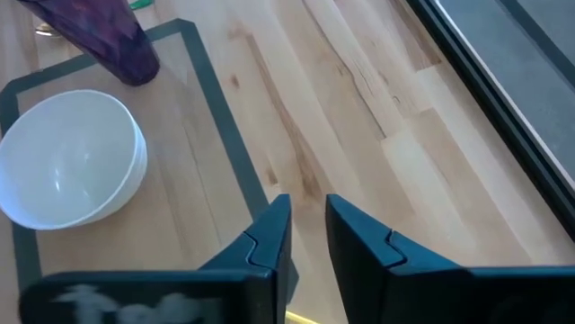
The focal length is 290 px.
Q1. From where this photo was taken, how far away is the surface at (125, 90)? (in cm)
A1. About 40.1 cm from the camera.

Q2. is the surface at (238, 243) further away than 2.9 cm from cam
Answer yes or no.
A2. yes

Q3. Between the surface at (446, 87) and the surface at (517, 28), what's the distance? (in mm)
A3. About 1494 mm apart.

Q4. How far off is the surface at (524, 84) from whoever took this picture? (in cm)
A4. 132.1 cm.

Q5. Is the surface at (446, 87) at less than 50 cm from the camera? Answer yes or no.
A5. yes

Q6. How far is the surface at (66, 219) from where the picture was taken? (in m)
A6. Around 0.310 m.

